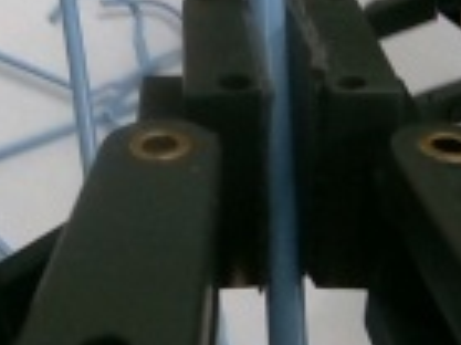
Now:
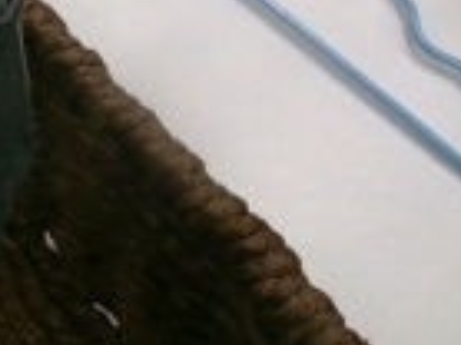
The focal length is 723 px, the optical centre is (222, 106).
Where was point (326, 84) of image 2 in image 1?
out of view
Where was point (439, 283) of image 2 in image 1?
out of view
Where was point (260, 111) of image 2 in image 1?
out of view
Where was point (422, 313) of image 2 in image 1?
out of view
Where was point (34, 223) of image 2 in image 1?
out of view
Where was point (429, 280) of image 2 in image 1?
out of view
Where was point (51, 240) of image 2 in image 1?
out of view
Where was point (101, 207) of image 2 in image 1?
out of view
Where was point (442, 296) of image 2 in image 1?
out of view
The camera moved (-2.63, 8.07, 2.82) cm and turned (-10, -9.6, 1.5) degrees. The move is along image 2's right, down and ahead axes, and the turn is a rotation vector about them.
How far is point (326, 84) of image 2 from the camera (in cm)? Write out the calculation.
Match in image 1: out of view, so can't triangulate
Estimated depth ≈ 29.1 cm
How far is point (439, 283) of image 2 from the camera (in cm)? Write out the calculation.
Match in image 1: out of view, so can't triangulate
Estimated depth ≈ 25.5 cm
